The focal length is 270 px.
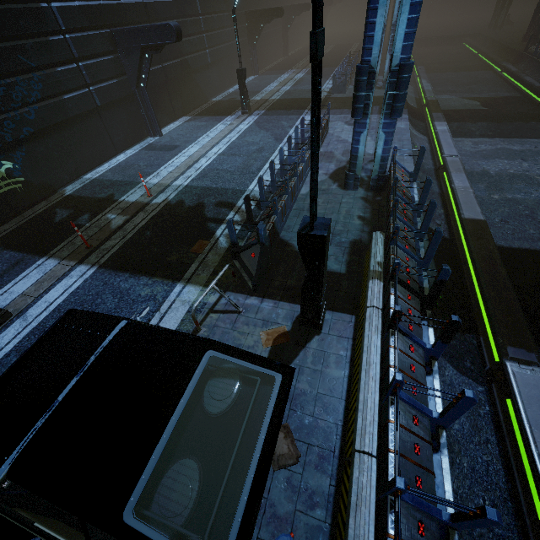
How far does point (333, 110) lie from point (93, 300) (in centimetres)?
1716

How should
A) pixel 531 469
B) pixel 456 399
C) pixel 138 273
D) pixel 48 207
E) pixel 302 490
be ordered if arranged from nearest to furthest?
pixel 456 399 → pixel 302 490 → pixel 531 469 → pixel 138 273 → pixel 48 207

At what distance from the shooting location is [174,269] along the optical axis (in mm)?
7617

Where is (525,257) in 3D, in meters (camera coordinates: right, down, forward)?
(7.74, -0.37, 8.19)

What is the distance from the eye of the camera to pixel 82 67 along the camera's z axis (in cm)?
1220

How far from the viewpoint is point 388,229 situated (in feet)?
24.0

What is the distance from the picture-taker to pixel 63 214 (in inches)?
413

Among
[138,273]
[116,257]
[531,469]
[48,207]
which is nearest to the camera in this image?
[531,469]

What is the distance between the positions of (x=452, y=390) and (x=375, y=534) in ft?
10.3

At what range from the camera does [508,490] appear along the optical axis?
14.7 feet

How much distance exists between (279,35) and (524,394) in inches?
1736

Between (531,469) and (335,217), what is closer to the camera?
(531,469)

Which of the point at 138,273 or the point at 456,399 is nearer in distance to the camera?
the point at 456,399

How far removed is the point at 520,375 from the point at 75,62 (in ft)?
61.9

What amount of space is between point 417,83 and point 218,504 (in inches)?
1207

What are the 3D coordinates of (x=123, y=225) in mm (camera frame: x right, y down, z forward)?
(-5193, -1571, 9578)

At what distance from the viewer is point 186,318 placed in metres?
6.34

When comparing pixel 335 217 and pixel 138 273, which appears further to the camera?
pixel 335 217

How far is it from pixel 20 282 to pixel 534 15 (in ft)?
148

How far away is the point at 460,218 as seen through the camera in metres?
8.77

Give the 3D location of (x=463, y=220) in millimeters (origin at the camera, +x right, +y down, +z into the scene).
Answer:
(6147, -1567, 8570)

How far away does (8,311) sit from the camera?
6.77 metres

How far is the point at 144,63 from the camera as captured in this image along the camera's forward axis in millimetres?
13852
